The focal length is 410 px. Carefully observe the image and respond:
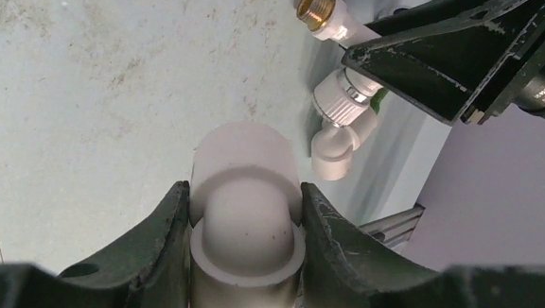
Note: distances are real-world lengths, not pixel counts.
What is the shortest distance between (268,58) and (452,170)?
645mm

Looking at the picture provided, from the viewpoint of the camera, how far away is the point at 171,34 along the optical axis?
19.6 centimetres

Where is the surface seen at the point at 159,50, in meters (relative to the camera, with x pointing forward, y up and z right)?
(0.194, 0.050, -0.055)

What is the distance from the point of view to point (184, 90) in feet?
0.715

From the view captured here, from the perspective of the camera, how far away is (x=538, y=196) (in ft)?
2.342

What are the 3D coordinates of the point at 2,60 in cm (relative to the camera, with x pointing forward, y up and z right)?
(14.5, 3.4, -10.0)

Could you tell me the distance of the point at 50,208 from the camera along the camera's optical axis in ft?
0.617

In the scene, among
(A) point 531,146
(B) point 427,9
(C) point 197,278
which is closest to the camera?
(C) point 197,278

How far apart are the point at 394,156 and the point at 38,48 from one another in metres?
0.466

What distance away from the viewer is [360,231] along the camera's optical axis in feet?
0.328

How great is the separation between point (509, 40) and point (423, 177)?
509 millimetres

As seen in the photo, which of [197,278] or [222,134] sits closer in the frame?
[197,278]

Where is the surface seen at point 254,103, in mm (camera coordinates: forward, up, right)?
(268, 33, -12)

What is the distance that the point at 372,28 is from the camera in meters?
0.285

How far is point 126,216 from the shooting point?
0.227 meters

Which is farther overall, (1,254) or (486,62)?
(486,62)

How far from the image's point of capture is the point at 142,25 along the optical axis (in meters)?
0.181

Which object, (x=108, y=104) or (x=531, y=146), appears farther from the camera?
(x=531, y=146)

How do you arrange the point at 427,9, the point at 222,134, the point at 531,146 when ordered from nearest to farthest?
the point at 222,134
the point at 427,9
the point at 531,146

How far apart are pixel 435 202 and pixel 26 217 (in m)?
0.769

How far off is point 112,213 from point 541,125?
2.427 ft

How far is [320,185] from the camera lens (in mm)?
406

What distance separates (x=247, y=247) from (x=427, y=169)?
0.662 m
